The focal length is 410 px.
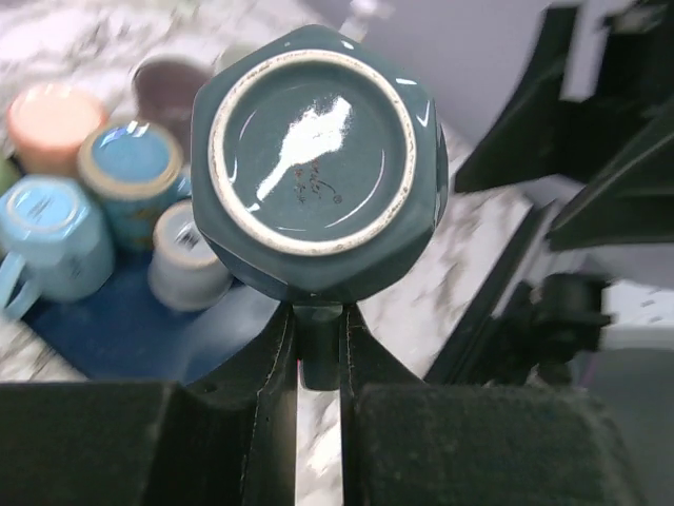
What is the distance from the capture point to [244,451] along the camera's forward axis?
4.9 cm

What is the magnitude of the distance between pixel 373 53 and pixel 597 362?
0.675 m

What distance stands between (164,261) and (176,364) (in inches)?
4.36

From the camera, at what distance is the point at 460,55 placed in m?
0.669

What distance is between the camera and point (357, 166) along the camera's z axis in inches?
3.73

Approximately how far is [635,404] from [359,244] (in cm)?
67.4

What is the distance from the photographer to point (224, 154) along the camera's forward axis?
94mm

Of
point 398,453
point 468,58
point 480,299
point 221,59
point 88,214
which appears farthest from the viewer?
point 468,58

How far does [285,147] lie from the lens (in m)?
0.096

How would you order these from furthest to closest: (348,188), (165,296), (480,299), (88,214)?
(480,299) > (165,296) > (88,214) > (348,188)

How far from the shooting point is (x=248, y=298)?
1.521 ft

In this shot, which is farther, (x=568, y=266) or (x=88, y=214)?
(x=568, y=266)

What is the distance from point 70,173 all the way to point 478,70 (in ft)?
1.970

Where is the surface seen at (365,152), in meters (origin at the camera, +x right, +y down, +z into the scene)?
(0.006, -0.024, 0.095)

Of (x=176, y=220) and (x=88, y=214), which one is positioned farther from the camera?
(x=176, y=220)

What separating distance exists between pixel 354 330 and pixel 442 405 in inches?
3.04

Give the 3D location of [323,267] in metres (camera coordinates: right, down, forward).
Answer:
(-0.004, 0.002, 0.095)

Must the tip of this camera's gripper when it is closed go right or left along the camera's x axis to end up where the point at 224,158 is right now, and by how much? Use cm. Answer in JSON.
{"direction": "left", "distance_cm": 2.0}

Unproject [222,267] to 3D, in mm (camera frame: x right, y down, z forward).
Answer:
(-113, 9, 399)

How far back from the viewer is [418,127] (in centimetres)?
9.3

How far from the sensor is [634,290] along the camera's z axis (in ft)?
1.433

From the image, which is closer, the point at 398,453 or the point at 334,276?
the point at 398,453

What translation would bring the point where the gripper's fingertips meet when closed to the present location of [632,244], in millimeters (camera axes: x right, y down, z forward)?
(141, -25, 39)

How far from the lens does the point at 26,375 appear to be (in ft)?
1.201

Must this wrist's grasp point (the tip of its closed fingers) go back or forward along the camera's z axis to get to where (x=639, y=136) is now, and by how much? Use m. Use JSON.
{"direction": "forward", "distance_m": 0.026}

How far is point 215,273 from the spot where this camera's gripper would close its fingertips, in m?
0.270

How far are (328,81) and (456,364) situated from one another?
490 mm
